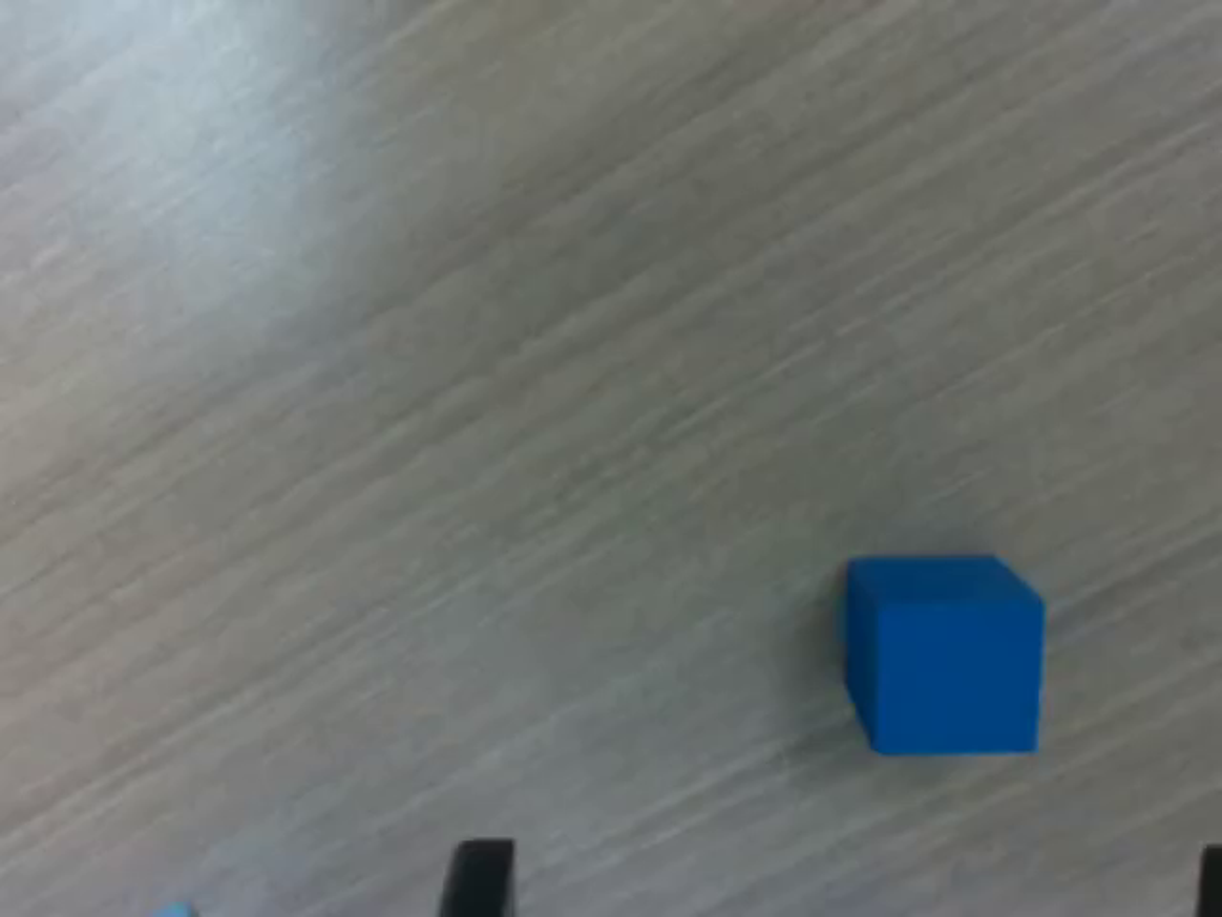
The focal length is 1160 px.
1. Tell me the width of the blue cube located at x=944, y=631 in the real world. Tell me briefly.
It measures about 1.3 inches.
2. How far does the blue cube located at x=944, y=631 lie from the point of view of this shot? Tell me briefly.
I'd estimate 7.1 inches.
